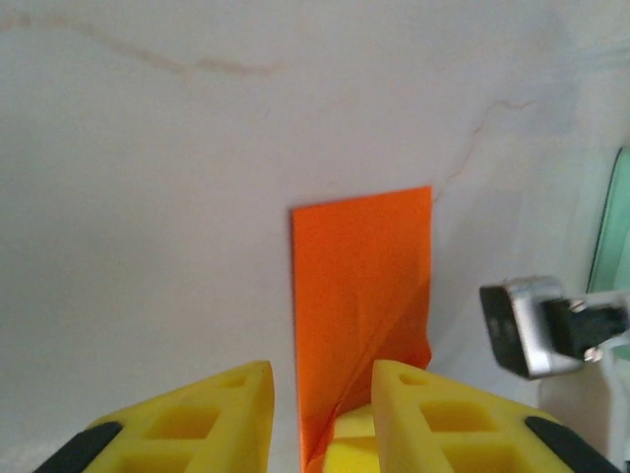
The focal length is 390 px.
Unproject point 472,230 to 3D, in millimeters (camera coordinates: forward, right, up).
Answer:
(249, 102, 4)

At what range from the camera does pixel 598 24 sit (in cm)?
34.5

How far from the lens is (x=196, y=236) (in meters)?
0.127

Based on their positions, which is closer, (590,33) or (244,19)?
(244,19)

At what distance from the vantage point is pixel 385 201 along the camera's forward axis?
0.187 metres

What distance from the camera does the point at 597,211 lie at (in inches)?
17.18

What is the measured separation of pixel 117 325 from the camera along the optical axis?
11.5 cm

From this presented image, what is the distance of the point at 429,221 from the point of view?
0.706ft

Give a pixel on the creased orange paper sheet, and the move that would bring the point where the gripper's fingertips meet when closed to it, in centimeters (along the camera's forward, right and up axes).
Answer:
(362, 267), offset (9.0, 2.1, 2.0)

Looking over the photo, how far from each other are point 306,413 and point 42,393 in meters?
0.106

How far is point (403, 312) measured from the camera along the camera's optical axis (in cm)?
21.2

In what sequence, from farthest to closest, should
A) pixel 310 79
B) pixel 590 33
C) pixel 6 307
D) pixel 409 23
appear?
pixel 590 33, pixel 409 23, pixel 310 79, pixel 6 307

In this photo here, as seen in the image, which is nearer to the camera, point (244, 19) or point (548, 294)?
point (244, 19)

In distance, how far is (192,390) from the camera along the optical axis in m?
0.075

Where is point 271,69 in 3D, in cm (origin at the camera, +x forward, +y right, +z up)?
(13.6, -1.6, 5.9)

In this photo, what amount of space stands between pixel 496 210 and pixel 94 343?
9.86 inches

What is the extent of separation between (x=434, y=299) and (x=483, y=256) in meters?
0.061
